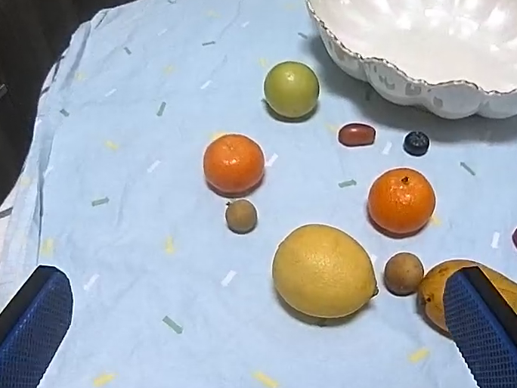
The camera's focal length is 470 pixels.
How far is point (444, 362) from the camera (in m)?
0.242
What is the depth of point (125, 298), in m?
0.289
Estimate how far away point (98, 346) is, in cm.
26.4
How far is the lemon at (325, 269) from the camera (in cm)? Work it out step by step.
Actual size ≈ 5.4 cm
Endpoints: (290, 306), (355, 240)
Size in the image = √((355 − 290)² + (306 − 240)²) = 93 px
Depth = focal length × actual size ÷ size in the image = 470 × 5.4 ÷ 93 = 27.3 cm
